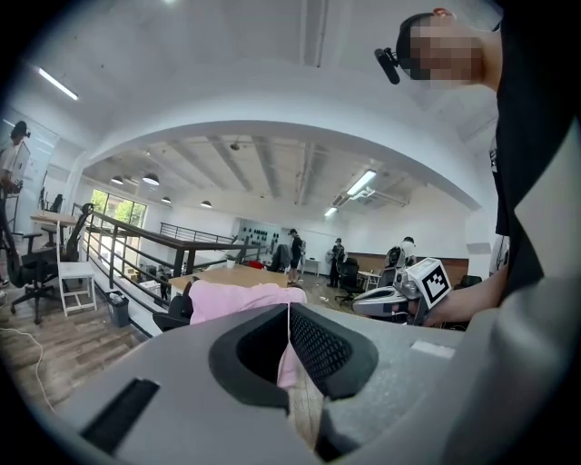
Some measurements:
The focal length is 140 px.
Depth order question: does the spot at (334,173) come after the spot at (245,212) going away from the camera?
[a] Yes
[b] No
b
Say the depth of the spot at (372,117).
[a] 1.02 m
[b] 0.55 m
[c] 0.30 m
[d] 0.16 m
a
How far away does the spot at (308,235) sit from the point where this was shot?
[a] 1.29 m
[b] 10.57 m
[c] 5.24 m
[d] 2.60 m
c
The spot at (393,153) — depth?
[a] 0.52 m
[b] 1.95 m
[c] 1.00 m
c
How far does the spot at (334,173) sit from the spot at (317,143)?
[a] 0.88 m
[b] 2.88 m
[c] 5.21 m
[d] 1.59 m
b
camera to the spot at (317,143) distance pls
[a] 1.20 m
[b] 0.29 m
[c] 0.75 m
[d] 0.47 m
a
Please estimate how far the spot at (225,195) lies from the spot at (308,235).
[a] 1.78 m
[b] 3.85 m
b
Is the separation between the spot at (225,195) and the camera under 10 m?
[a] No
[b] Yes
b
